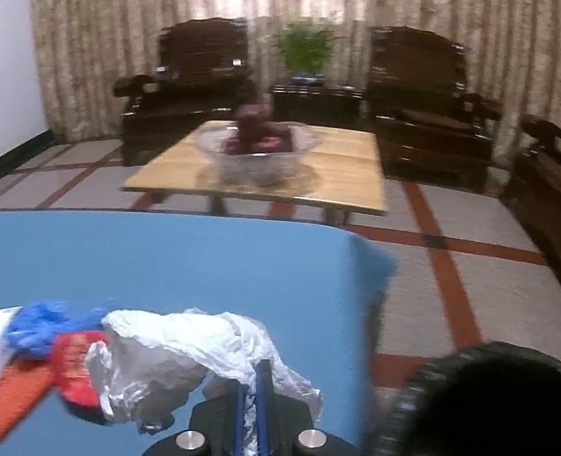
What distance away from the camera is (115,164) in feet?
7.710

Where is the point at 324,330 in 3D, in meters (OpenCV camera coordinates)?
(0.050, 0.114, 0.380)

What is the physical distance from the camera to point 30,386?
27.2 centimetres

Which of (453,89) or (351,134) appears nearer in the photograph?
(351,134)

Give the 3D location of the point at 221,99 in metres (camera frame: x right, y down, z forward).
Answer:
(-0.380, -0.878, 2.246)

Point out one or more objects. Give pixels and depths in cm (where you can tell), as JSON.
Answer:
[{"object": "white plastic bag", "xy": [174, 366], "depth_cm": 11.2}, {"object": "blue plastic bag", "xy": [45, 329], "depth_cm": 31.1}, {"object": "orange foam net", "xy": [11, 403]}, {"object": "bin", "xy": [517, 440], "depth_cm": 30.2}, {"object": "red packet", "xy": [76, 366], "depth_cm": 28.2}]

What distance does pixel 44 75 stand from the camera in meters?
2.791

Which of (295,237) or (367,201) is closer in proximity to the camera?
(295,237)

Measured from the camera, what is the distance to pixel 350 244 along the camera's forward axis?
53.6 cm

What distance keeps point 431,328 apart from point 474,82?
7.711 feet

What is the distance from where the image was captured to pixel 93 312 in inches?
14.11

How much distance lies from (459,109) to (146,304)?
251.7 cm

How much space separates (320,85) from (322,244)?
1.907m

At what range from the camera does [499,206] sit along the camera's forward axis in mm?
1907

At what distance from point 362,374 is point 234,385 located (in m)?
0.276

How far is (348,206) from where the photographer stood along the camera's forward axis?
0.668 meters

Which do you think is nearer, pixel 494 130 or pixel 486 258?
pixel 486 258

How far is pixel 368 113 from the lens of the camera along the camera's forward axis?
216.7 centimetres
